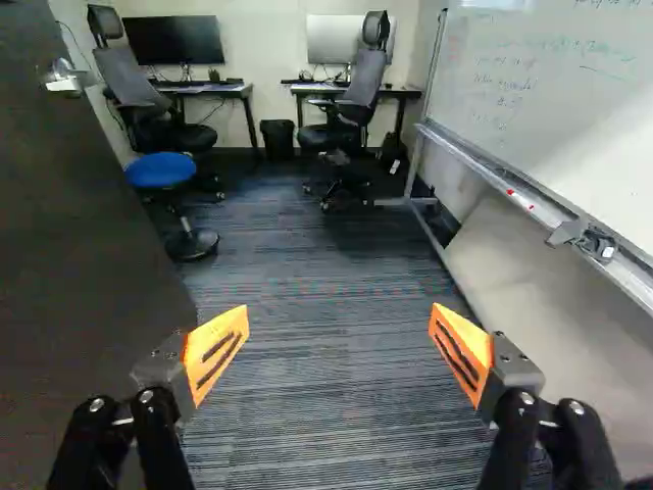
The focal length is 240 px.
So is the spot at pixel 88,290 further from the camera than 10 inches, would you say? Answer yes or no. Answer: Yes.
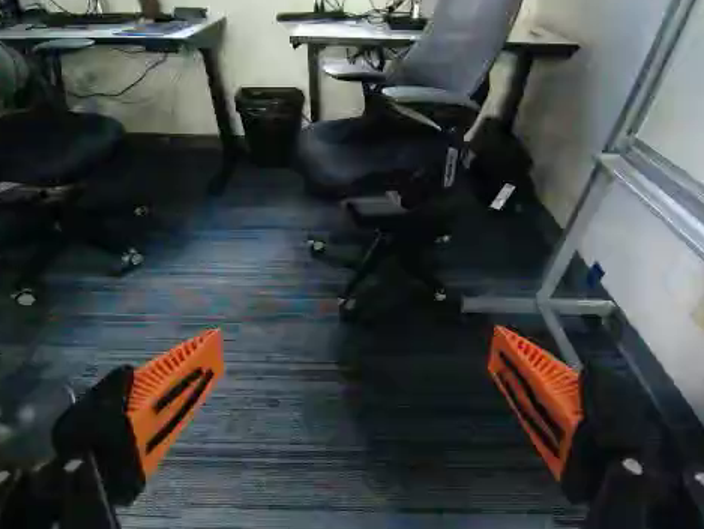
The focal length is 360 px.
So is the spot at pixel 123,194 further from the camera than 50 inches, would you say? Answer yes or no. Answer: Yes.
